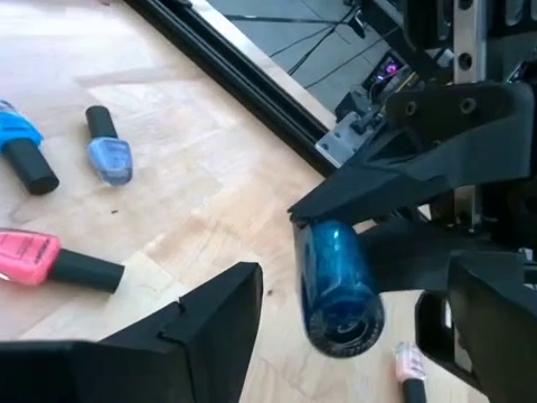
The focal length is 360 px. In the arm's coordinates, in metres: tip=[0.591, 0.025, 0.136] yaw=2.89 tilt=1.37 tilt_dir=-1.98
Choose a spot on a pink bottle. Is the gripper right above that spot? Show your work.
Pink bottle: pixel (27, 255)
Where the gripper would land: below the picture
Error right in the picture ≈ -0.096 m
Error up in the picture ≈ 0.044 m
Picture right, in the arm's axes = (cos(yaw), sin(yaw)) = (cos(2.89), sin(2.89)) = (-0.969, 0.249)
Picture up, in the arm's axes = (-sin(yaw), cos(yaw)) = (-0.249, -0.969)
Move = error right · picture right + error up · picture up = -0.096 · (-0.969, 0.249) + 0.044 · (-0.249, -0.969) = (0.082, -0.067) m
Target = tip + move = (0.591, 0.025) + (0.082, -0.067) = (0.673, -0.042) m
Distance to move = √(0.082² + (-0.067)²) = 0.106 m
Lined up (within 0.02 m)? 0.106 ≥ 0.02, so no
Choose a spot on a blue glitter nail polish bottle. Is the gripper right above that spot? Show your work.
Blue glitter nail polish bottle: pixel (337, 286)
Where the gripper would land: below the picture
Error right in the picture ≈ -0.013 m
Error up in the picture ≈ -0.021 m, ignoring height (the point only appears above the landing spot because of the viewpoint)
Picture right, in the arm's axes = (cos(yaw), sin(yaw)) = (cos(2.89), sin(2.89)) = (-0.969, 0.249)
Picture up, in the arm's axes = (-sin(yaw), cos(yaw)) = (-0.249, -0.969)
Move = error right · picture right + error up · picture up = -0.013 · (-0.969, 0.249) + (-0.021) · (-0.249, -0.969) = (0.018, 0.017) m
Target = tip + move = (0.591, 0.025) + (0.018, 0.017) = (0.609, 0.042) m
Distance to move = √(0.018² + 0.017²) = 0.025 m
Lined up (within 0.02 m)? 0.025 ≥ 0.02, so no
